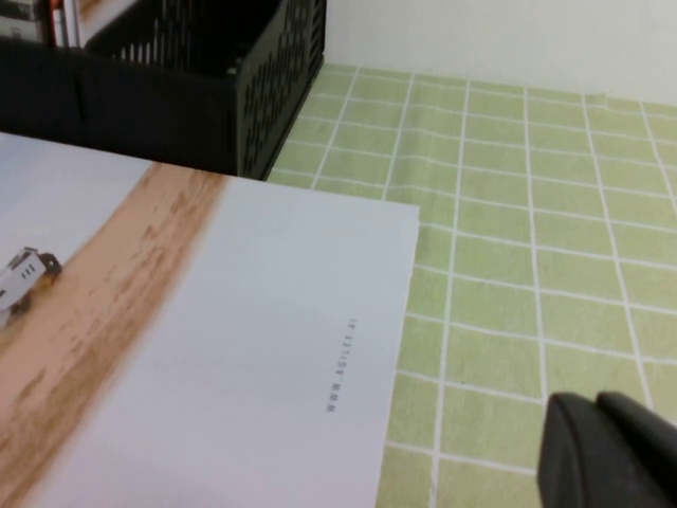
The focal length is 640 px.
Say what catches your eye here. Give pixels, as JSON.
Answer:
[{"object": "holder", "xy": [213, 74]}]

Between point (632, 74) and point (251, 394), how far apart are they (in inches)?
18.82

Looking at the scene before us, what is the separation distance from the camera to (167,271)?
29.4 cm

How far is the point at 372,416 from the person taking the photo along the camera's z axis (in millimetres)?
239

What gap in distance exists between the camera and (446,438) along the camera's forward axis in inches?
11.46

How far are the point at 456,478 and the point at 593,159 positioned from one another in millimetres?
311

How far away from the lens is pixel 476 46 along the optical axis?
1.842 feet

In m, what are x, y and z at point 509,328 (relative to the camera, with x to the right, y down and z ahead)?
(0.097, 0.036, 0.346)

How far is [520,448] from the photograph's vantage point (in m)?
0.29

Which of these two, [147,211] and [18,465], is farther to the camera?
[147,211]

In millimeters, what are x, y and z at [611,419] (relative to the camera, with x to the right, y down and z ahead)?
(44, 25, 100)

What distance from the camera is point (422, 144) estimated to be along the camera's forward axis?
19.25 inches

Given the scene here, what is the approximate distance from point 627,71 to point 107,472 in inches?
20.87

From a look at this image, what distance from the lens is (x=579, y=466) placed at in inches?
3.52

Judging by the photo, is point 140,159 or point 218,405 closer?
point 218,405

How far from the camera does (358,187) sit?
1.441ft

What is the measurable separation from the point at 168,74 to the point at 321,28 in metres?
0.26

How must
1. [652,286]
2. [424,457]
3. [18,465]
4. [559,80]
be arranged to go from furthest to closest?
[559,80] > [652,286] > [424,457] > [18,465]
